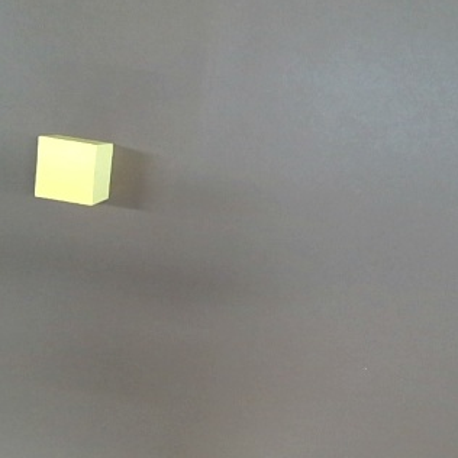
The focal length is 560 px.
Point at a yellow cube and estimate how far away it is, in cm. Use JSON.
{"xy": [73, 167], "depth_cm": 56.6}
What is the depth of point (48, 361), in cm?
68.6
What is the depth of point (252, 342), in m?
0.670
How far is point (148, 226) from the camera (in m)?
0.640
